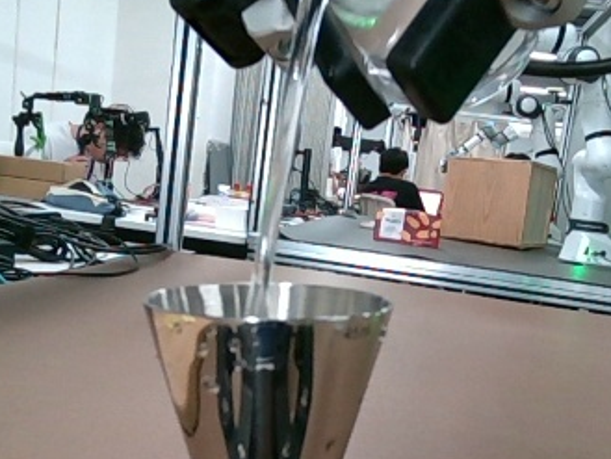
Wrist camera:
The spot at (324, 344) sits 11.1 centimeters from the camera.
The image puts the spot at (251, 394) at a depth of 11.0 centimeters.
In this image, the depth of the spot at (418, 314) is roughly 100.7 centimeters.
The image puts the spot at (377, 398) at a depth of 56.4 centimeters.
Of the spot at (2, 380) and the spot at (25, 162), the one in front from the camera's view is the spot at (2, 380).
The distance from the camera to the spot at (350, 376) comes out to 11.5 centimeters.
